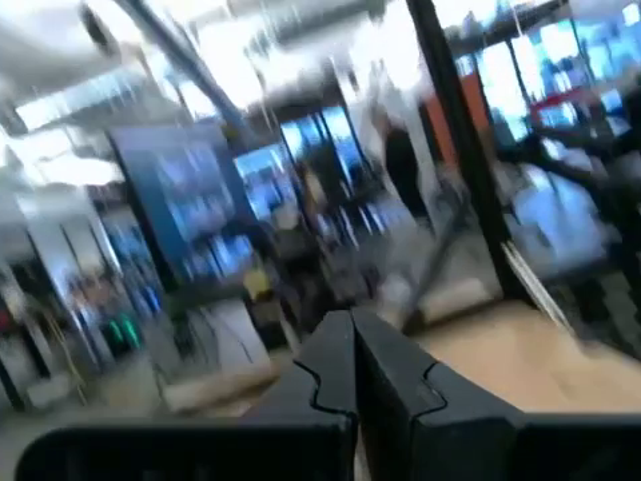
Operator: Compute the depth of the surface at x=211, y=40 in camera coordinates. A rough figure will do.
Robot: 3.9 meters
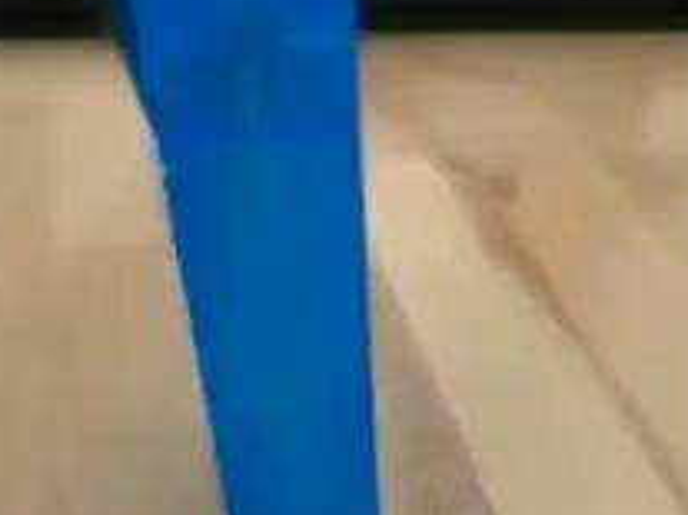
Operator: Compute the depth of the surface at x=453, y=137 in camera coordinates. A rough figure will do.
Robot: 0.4 meters
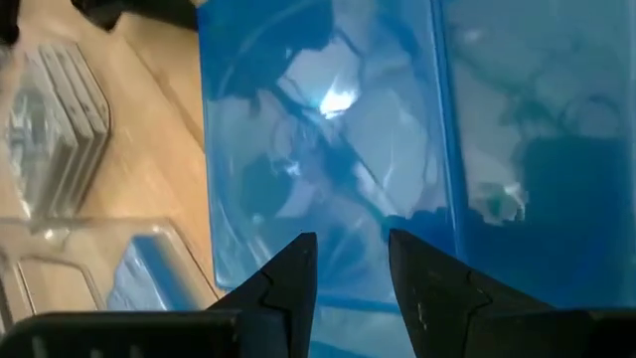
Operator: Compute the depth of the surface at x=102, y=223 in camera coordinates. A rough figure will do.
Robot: 0.3 meters
